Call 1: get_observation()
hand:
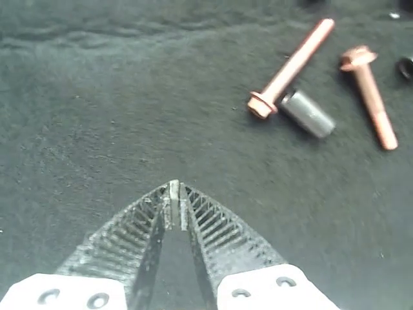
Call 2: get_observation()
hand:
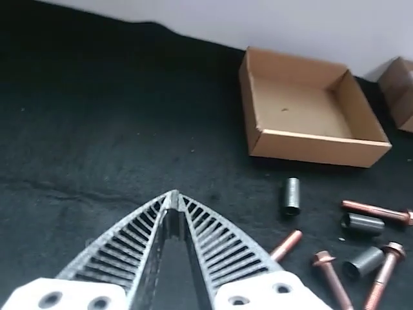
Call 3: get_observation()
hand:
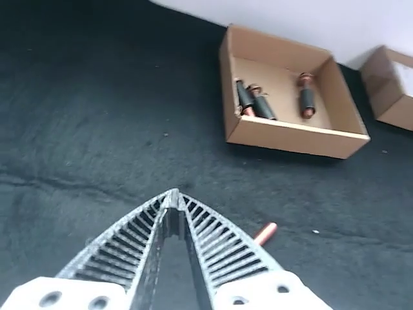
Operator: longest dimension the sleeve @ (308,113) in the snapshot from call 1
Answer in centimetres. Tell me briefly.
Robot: About 3.9 cm, I think.
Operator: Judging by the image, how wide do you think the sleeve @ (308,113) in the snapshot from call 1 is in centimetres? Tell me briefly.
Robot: 1.8 cm
